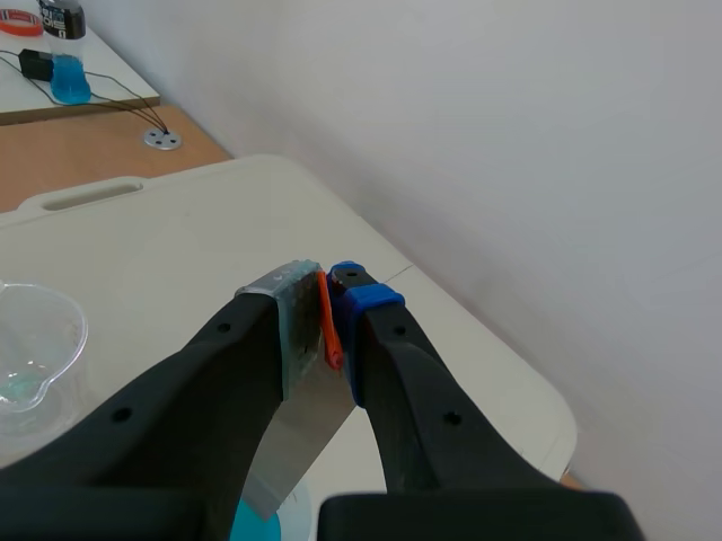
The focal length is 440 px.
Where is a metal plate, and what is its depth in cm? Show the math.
Location: (164, 141)
Edge pixels: (145, 137), (181, 142)
Apparent span = √((181 − 145)² + (142 − 137)²) = 36 px
Real span ≈ 7.3 cm
Distance = focal length × real span / apparent span = 440 × 7.3 / 36 = 89.2 cm
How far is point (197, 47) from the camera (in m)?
0.896
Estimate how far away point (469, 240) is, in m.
0.688
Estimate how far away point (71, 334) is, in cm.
29.4
